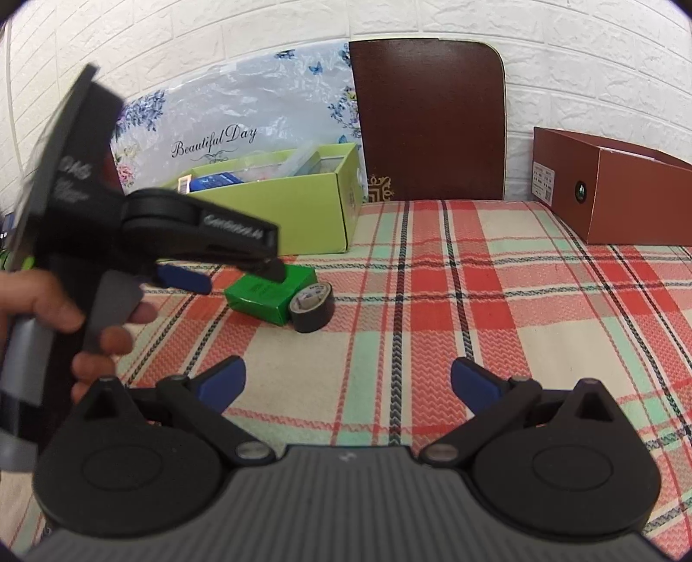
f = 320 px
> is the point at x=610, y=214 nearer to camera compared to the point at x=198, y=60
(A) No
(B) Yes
B
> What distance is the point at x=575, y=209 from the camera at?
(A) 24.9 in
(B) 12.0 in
B
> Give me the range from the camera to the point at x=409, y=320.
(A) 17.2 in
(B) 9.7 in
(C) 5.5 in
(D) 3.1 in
B
